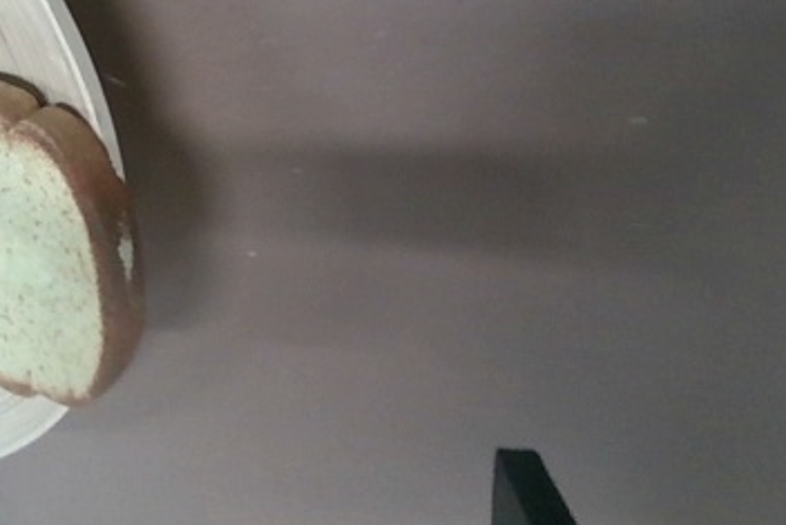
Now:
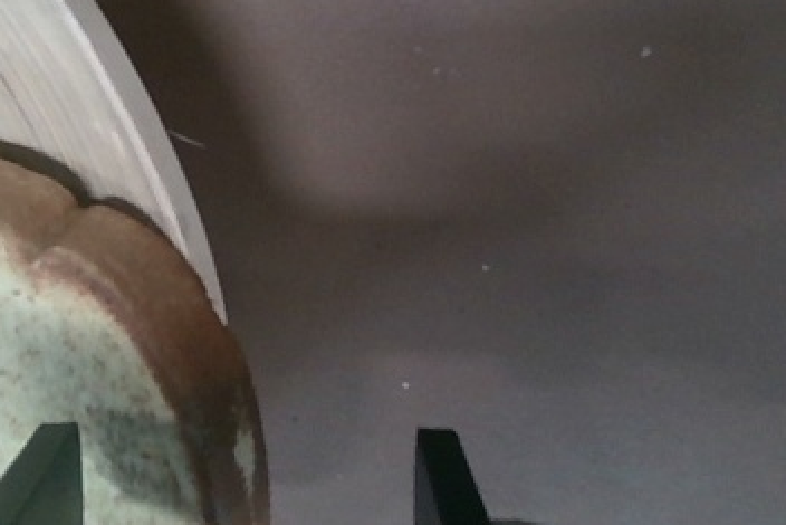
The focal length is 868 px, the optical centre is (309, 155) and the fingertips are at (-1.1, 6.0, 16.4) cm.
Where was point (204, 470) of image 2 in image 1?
[99, 254]
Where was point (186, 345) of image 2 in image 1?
[93, 180]
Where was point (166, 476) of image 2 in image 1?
[78, 262]
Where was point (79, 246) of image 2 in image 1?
[36, 121]
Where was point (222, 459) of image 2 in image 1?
[110, 250]
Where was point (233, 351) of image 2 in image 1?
[123, 193]
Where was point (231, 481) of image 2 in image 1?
[115, 266]
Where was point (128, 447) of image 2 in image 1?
[57, 246]
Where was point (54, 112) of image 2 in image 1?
[29, 51]
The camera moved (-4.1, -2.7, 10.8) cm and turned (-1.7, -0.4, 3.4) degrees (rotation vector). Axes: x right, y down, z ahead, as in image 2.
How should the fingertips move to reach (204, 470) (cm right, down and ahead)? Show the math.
In image 1: (99, 254)
Lens distortion: small
Without the rotation = (99, 254) rotated by (1.7, 0.4, -3.4) degrees = (111, 240)
Disparity in y = 240 - 470 = -230 px
Pixels from centre = 240 - 155 = 85 px
Depth = (focal length * move down - pixels from centre * move ahead) / disparity = (868 * (-2.7) - 85 * 10.8) / (-230) = (-2343.6 - 918) / (-230) = -3261.6 / (-230) = 14.2 cm
Right of the camera = (x - centre x) * depth / focal length = (204 - 309) * 14.2 / 868 = -1.7 cm
Down from the camera = (y - centre y) * depth / focal length = (470 - 155) * 14.2 / 868 = 5.2 cm
Offset = (right, down, depth) - fingertips = (-1.7, 5.2, 14.2) - (-1.1, 6.0, 16.4) = (-0.6, -0.8, -2.2) cm
Is that point where the fingertips would close? maybe
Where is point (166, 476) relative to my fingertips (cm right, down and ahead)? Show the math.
In image 1: (78, 262)
Lens distortion: small
Without the rotation = (78, 262) rotated by (1.7, 0.4, -3.4) degrees = (91, 249)
Disparity in y = 249 - 476 = -227 px
Pixels from centre = 249 - 155 = 94 px
Depth = (focal length * move down - pixels from centre * move ahead) / disparity = (868 * (-2.7) - 94 * 10.8) / (-227) = (-2343.6 - 1015.2) / (-227) = -3358.8 / (-227) = 14.8 cm
Right of the camera = (x - centre x) * depth / focal length = (166 - 309) * 14.8 / 868 = -2.4 cm
Down from the camera = (y - centre y) * depth / focal length = (476 - 155) * 14.8 / 868 = 5.5 cm
Offset = (right, down, depth) - fingertips = (-2.4, 5.5, 14.8) - (-1.1, 6.0, 16.4) = (-1.3, -0.5, -1.6) cm
Is that point where the fingertips would close? yes
